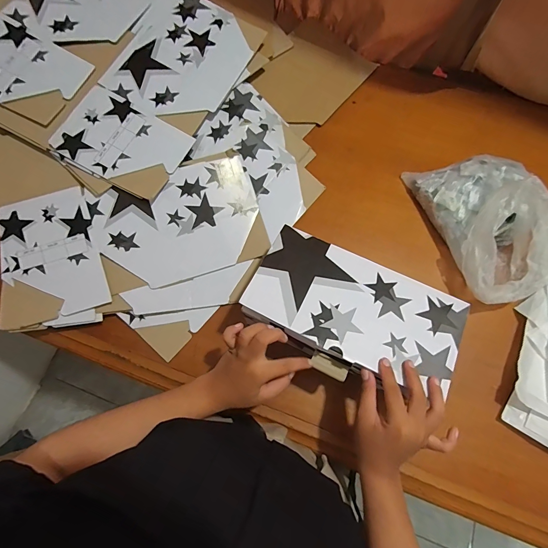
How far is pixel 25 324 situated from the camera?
0.513 m

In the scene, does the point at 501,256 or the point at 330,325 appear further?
the point at 501,256

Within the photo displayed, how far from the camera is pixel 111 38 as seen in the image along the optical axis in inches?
23.50

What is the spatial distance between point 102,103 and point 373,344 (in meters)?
0.596

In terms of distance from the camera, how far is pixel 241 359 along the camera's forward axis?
41.1 centimetres

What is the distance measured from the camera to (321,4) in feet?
2.270

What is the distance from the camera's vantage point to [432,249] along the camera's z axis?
58.4 centimetres

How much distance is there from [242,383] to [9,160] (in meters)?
0.552

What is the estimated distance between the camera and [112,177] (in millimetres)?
544

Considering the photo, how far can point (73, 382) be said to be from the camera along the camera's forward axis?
1.311m

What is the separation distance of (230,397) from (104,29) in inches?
27.15

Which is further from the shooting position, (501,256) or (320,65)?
(320,65)

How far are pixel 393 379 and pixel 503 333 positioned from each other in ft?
0.873

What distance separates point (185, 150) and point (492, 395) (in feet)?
2.076

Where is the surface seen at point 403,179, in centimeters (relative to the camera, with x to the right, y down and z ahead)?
(24.6, -18.0, 63.3)

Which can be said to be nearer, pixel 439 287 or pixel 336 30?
pixel 439 287

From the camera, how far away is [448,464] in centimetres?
48.6

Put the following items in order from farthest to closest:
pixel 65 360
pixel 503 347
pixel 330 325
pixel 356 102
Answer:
pixel 65 360 > pixel 356 102 > pixel 503 347 > pixel 330 325

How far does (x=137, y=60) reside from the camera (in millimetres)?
597

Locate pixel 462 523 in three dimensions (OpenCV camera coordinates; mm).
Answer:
(617, 818, 1093)

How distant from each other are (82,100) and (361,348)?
0.618m

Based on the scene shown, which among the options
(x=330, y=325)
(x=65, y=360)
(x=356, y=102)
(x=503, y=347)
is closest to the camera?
(x=330, y=325)

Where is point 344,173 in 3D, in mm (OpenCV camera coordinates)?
(137, -197, 646)
